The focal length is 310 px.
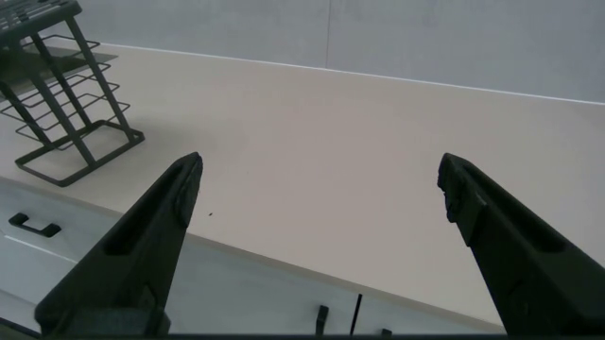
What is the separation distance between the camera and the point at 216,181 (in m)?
0.415

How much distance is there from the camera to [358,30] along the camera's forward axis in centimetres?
71.3

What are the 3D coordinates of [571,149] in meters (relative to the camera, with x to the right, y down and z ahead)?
(0.381, -0.031, 0.431)

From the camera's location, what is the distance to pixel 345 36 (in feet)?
2.402

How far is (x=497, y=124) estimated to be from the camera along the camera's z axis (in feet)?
1.591

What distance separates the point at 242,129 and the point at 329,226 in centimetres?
24.0

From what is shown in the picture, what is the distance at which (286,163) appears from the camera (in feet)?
1.419

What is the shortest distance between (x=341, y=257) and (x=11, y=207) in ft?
1.919

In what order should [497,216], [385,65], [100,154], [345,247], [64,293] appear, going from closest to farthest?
[64,293], [497,216], [345,247], [100,154], [385,65]

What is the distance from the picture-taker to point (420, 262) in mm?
311

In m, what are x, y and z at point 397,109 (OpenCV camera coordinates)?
(0.163, -0.106, 0.523)

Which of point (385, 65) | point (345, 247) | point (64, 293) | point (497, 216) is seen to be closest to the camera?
point (64, 293)

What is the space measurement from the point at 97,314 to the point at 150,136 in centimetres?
50.5

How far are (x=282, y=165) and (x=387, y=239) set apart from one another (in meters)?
0.175

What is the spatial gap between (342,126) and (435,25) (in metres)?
0.357

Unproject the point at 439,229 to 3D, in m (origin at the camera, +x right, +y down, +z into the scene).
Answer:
(0.151, 0.064, 0.337)

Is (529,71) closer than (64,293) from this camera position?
No

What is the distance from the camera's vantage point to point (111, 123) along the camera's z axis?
54.5 centimetres

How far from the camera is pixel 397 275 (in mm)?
302

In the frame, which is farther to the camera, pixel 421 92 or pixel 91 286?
pixel 421 92

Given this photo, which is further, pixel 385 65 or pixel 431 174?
pixel 385 65

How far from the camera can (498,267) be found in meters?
0.084

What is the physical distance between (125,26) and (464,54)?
3.235 feet
